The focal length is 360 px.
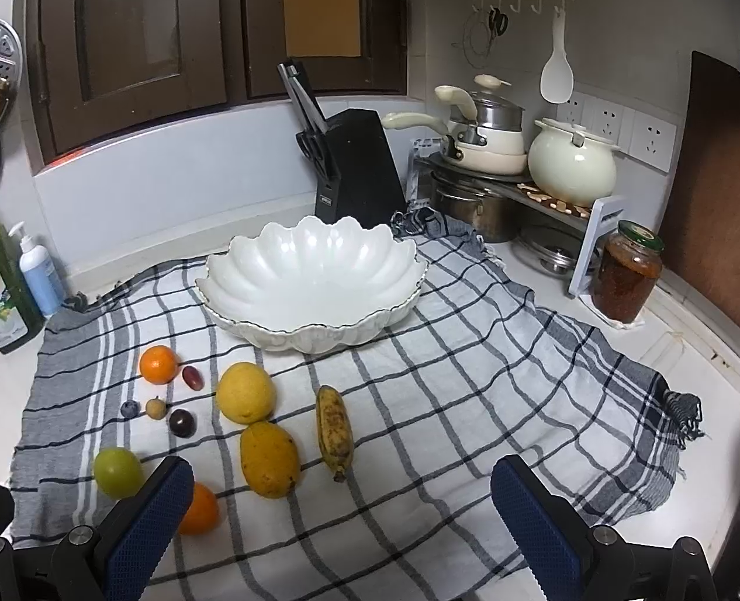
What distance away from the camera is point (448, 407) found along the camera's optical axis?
1.132 ft

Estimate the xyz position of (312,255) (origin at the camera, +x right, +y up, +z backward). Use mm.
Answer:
(-87, 70, -548)

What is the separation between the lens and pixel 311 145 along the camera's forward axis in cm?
56.2

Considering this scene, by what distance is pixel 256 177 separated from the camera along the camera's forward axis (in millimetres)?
628

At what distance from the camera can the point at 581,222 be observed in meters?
0.471

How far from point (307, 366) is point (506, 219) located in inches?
19.12

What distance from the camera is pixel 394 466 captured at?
287mm

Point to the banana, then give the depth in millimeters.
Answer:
[334, 430], 289 millimeters

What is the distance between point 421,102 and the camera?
71.8 centimetres

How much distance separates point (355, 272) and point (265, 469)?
1.112 ft

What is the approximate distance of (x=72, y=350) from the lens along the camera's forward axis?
39.3 cm

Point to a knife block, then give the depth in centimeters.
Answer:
[358,170], 59.2 centimeters

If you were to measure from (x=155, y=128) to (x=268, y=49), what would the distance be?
262mm

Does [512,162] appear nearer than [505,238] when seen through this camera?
Yes

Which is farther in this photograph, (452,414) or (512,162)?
(512,162)

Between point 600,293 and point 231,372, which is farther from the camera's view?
point 600,293

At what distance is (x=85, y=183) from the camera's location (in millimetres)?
452

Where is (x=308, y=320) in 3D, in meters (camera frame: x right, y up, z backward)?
(-0.079, -0.025, -0.457)

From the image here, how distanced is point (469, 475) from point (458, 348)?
0.167 metres

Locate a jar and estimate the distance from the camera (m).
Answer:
(626, 281), 0.441 m
